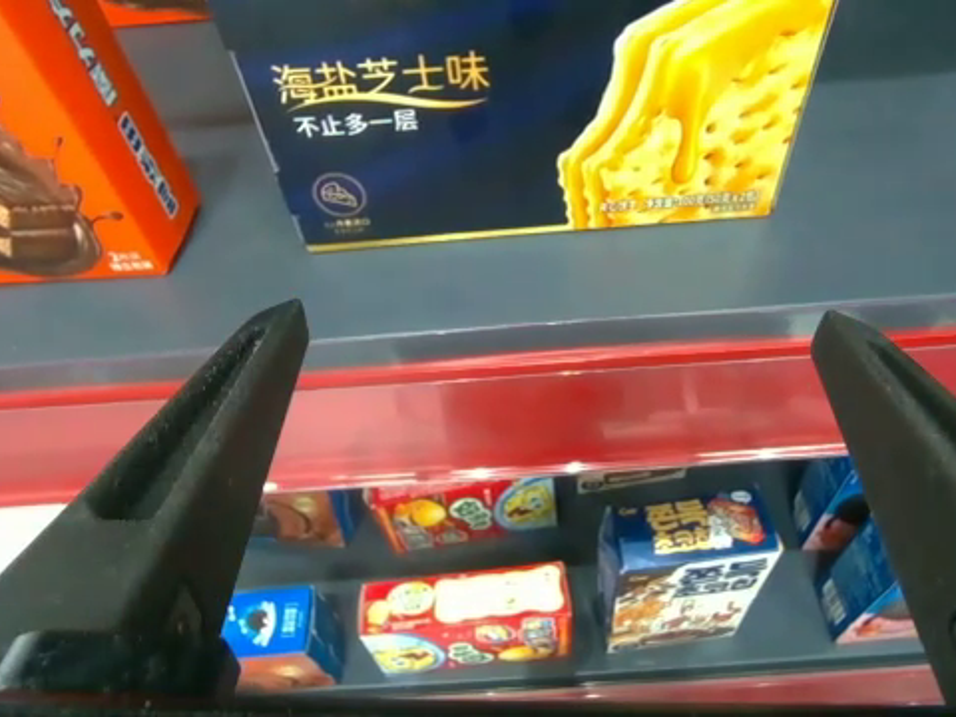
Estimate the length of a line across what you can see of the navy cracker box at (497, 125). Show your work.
Physical size ≈ 20.0 cm
Edge pixels: (259, 125), (795, 125)
Size in pixels = 795 − 259 = 536 px
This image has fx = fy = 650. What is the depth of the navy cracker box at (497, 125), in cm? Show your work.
Distance from the camera = focal length × physical size ÷ size in pixels = 650 × 20.0 ÷ 536 = 24.3 cm
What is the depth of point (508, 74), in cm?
22.8
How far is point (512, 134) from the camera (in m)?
0.24
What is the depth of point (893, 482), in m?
0.10
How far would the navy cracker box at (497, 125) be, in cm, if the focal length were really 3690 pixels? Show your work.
Distance from the camera = focal length × physical size ÷ size in pixels = 3690 × 20.0 ÷ 536 = 137.7 cm
